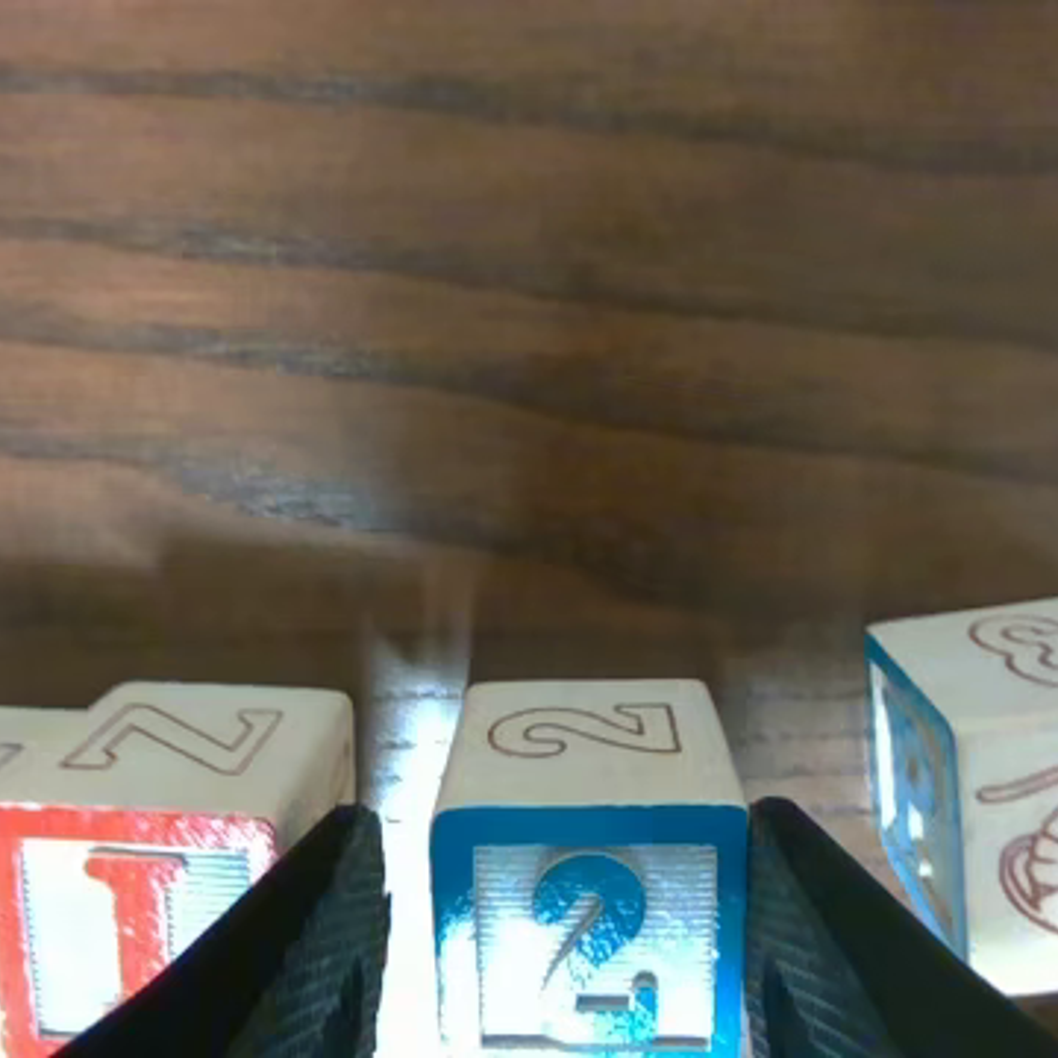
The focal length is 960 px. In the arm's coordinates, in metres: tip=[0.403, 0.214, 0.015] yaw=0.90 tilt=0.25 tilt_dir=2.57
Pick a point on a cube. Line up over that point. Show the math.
Cube: at (589, 839)
Where the gripper would land: (547, 874)
Gap right in the image ≈ 0.004 m
Gap up in the image ≈ 0.008 m
Image right, in the arm's axes = (cos(yaw), sin(yaw)) = (cos(0.90), sin(0.90)) = (0.622, 0.783)
Image up, in the arm's axes = (-sin(yaw), cos(yaw)) = (-0.783, 0.622)
Move = gap right · image right + gap up · image up = 0.004 · (0.622, 0.783) + 0.008 · (-0.783, 0.622) = (-0.004, 0.008) m
Target = tip + move = (0.403, 0.214) + (-0.004, 0.008) = (0.399, 0.222) m
Length of the move = √((-0.004)² + 0.008²) = 0.009 m
Lined up to begin with (within 0.02 m)? 0.009 < 0.02, so yes
